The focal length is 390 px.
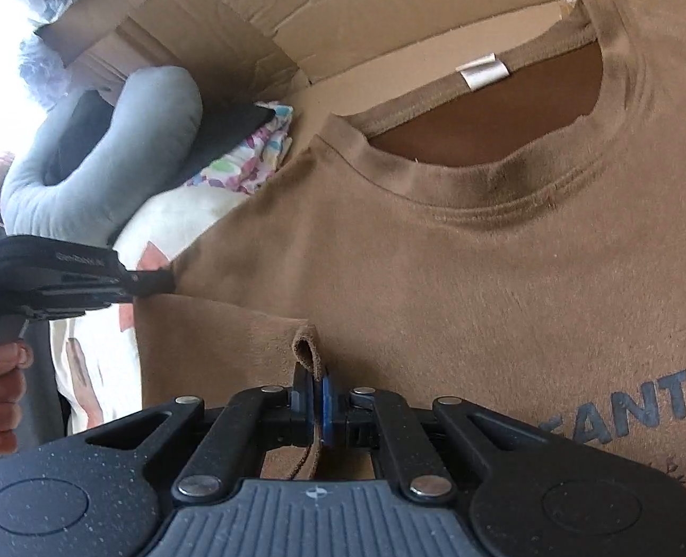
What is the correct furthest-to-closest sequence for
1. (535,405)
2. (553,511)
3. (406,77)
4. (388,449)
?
(406,77), (535,405), (388,449), (553,511)

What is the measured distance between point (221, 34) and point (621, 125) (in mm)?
412

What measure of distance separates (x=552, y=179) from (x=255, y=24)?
361 millimetres

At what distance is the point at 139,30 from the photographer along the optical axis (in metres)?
0.347

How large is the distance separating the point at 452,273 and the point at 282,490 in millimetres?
123

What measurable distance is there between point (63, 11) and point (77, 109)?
0.461ft

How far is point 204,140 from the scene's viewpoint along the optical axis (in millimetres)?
359

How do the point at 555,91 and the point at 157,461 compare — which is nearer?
the point at 157,461

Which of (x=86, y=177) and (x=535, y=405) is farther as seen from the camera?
(x=86, y=177)

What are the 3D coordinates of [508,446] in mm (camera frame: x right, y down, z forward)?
(35, 35, 72)

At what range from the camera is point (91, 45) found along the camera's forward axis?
35.9cm

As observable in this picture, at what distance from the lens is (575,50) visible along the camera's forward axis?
16.0 cm

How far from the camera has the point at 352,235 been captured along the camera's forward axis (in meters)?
0.208

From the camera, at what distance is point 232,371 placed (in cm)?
18.4

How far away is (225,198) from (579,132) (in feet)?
0.868

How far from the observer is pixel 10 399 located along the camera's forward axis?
156 millimetres

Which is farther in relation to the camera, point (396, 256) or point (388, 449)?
point (396, 256)

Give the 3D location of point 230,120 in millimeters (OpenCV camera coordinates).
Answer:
(-114, -164, 371)

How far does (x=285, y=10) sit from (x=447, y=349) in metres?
0.362

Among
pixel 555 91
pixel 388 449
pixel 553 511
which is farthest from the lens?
pixel 555 91

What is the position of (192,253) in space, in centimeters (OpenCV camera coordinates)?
(-10.9, -1.8, 27.2)

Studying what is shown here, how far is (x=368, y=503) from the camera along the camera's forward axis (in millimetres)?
52

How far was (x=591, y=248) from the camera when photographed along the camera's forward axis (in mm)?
117
